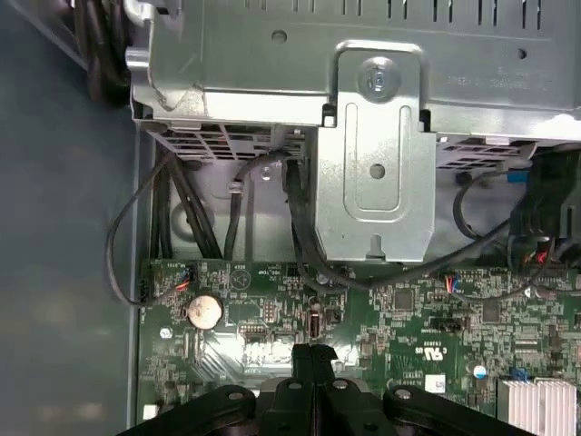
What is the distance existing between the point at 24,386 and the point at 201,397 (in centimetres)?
6.1

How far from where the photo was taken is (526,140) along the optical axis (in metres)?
0.155

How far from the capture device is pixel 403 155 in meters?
0.144

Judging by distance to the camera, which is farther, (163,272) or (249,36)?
(163,272)

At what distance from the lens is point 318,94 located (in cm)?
14.3

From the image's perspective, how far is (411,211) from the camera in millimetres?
143

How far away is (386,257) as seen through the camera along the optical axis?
0.469 ft

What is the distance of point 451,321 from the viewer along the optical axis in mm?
227

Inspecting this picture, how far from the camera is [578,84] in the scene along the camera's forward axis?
14.9cm

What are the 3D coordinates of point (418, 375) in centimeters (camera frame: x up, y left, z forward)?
(-9.7, -8.3, 22.6)

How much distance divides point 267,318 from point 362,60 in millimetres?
152

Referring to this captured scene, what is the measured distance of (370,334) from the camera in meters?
0.225

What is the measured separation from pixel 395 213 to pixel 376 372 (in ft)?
0.420

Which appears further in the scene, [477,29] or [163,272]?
[163,272]

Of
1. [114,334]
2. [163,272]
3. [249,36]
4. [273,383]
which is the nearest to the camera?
[273,383]

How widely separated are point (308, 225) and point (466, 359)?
0.157 metres

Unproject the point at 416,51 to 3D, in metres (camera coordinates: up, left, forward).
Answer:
(0.069, -0.052, 0.145)
